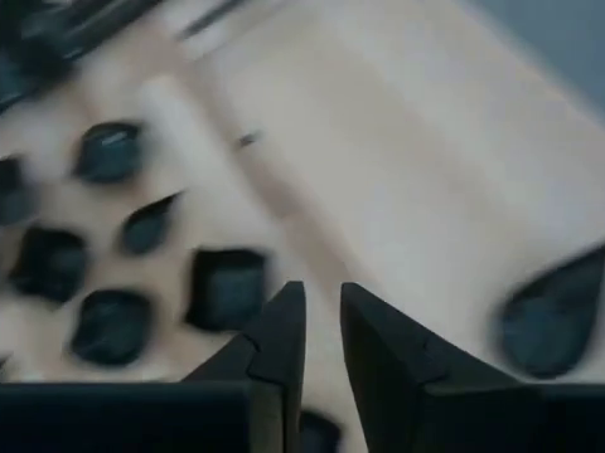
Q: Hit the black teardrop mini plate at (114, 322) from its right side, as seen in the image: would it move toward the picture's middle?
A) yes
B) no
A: B)
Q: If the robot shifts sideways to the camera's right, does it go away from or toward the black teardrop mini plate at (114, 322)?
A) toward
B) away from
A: B)
